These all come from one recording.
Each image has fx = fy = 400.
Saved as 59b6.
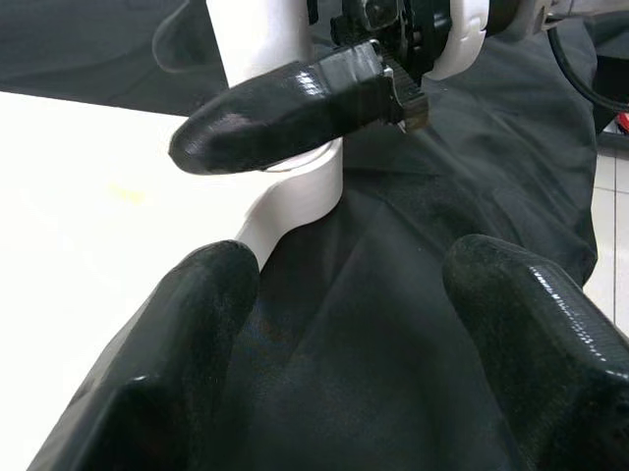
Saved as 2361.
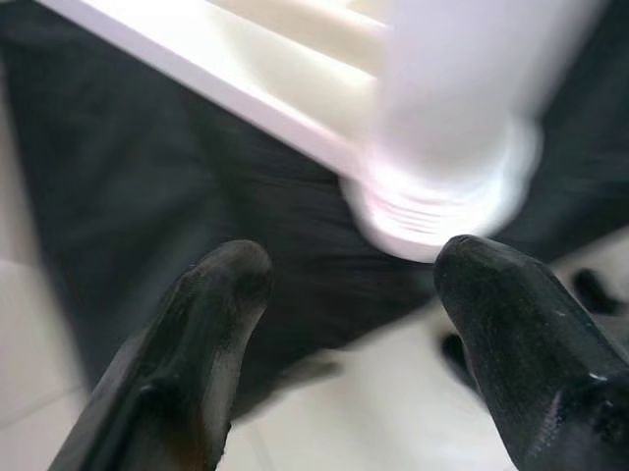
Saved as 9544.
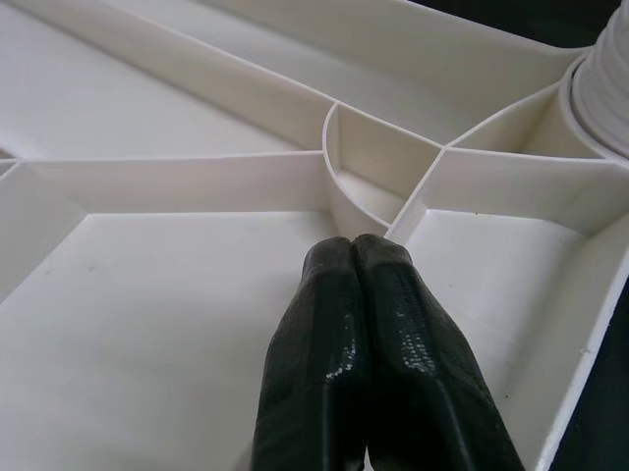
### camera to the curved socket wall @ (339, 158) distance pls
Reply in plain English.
Maybe 15.5 centimetres.

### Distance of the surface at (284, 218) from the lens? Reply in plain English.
Looks like 15.5 centimetres.

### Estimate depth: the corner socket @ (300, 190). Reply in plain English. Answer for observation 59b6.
Close to 16.7 centimetres.

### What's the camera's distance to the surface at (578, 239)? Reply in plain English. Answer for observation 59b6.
About 18.4 centimetres.

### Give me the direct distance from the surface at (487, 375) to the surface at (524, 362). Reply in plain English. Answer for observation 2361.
Estimated: 1.2 centimetres.

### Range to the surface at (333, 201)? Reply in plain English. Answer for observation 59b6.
It's roughly 18.6 centimetres from the lens.

